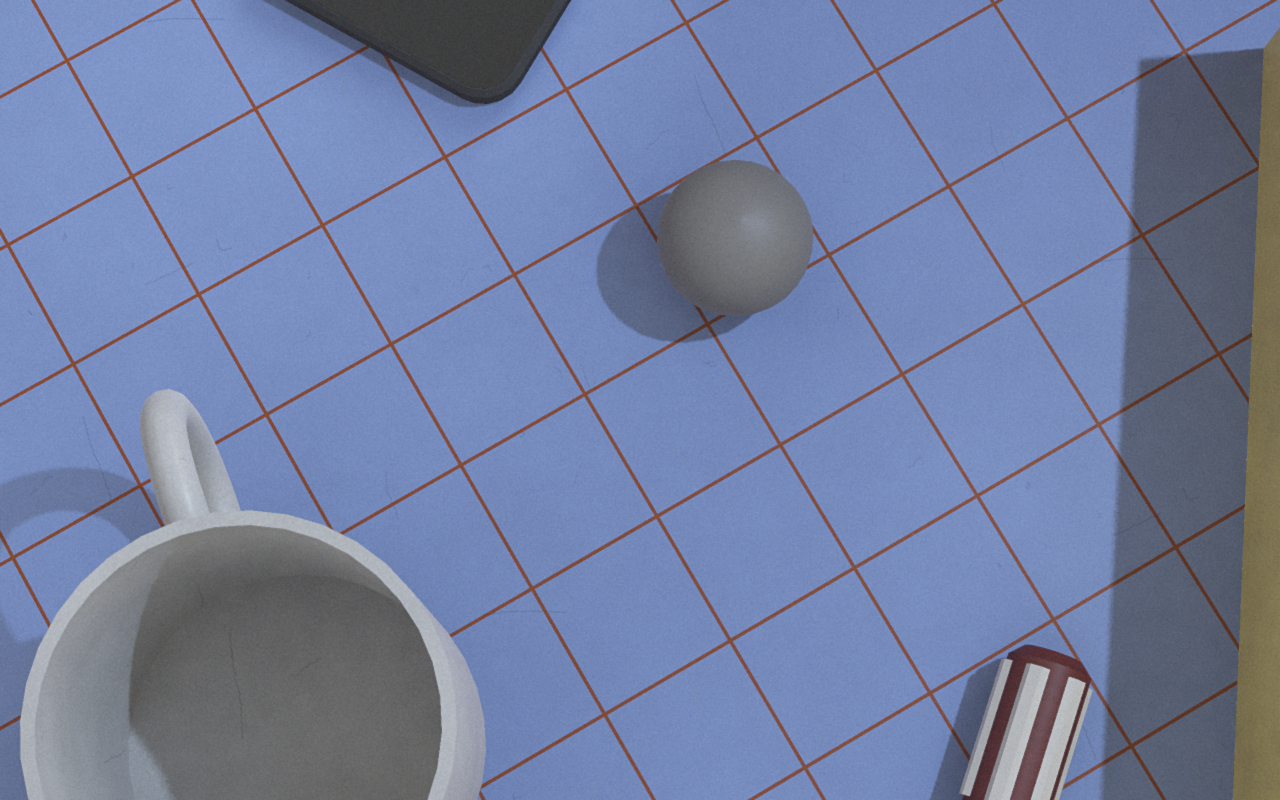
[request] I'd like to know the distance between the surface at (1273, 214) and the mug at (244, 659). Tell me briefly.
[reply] I'd say 10.7 inches.
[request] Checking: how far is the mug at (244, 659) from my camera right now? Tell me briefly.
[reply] Around 22.7 inches.
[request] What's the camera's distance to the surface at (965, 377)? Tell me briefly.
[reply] That's 23.3 inches.
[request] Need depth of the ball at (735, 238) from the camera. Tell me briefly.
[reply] Close to 22.1 inches.
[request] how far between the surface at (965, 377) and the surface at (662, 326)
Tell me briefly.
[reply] The distance is about 3.0 inches.
